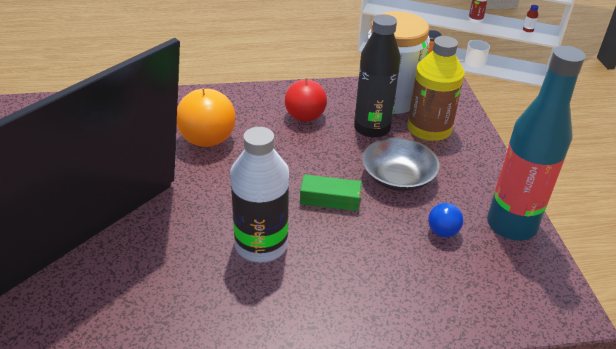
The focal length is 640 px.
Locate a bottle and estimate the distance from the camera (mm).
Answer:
(536, 151), 669 mm

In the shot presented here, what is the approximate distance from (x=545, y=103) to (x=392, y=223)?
224mm

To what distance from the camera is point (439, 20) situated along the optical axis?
2.710 meters

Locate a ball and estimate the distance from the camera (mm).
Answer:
(445, 219), 726 mm

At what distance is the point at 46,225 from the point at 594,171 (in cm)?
208.5

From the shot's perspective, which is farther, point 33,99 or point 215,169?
point 33,99

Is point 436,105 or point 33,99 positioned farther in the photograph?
point 33,99

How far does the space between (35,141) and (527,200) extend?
507mm

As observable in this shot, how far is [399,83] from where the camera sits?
2.932 feet

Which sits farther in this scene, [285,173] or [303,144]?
[303,144]

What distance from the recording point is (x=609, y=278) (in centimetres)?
192.0

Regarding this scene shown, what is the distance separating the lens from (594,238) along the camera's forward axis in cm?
204.4

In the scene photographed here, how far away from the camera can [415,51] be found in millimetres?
865

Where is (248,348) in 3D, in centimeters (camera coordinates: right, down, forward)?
(-5.8, 17.0, 63.0)

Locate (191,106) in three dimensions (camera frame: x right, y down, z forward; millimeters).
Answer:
(-149, -87, 821)

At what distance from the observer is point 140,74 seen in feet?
2.054

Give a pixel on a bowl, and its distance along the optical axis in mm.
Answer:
(400,163), 845 mm

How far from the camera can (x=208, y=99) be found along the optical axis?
82.6 centimetres

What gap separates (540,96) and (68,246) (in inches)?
20.73

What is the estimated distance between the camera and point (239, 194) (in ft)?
2.156
